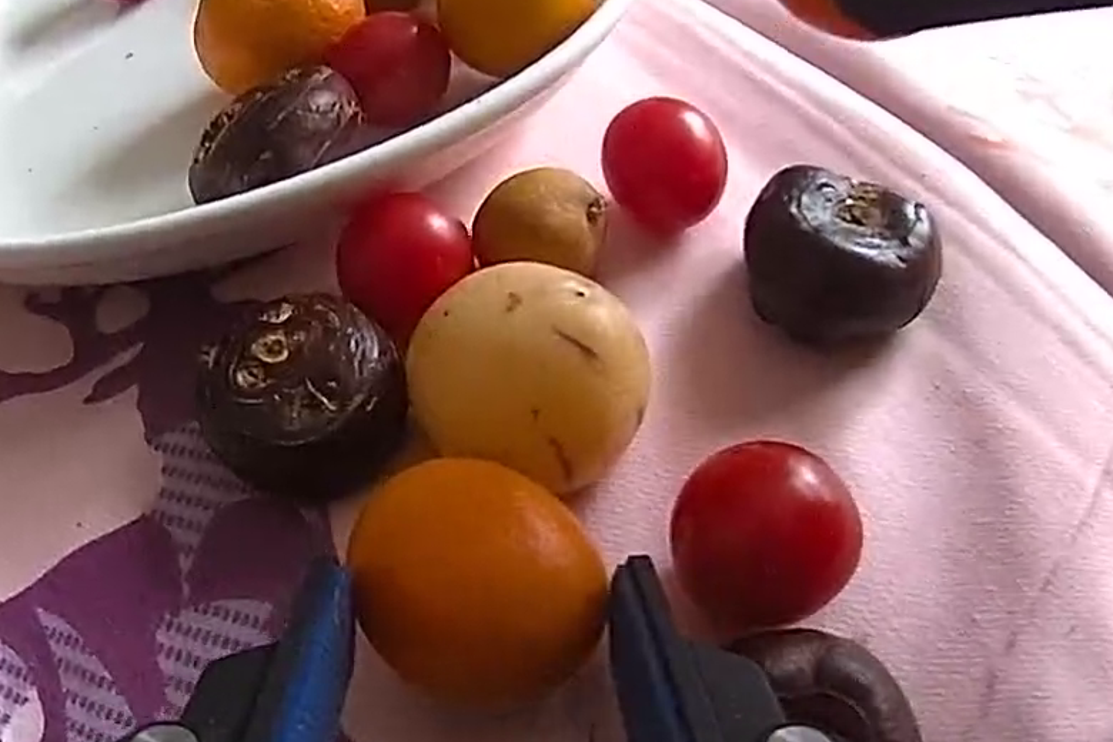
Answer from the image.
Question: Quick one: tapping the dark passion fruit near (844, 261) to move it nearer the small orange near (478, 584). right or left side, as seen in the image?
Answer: right

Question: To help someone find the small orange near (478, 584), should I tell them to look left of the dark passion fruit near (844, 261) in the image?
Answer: yes

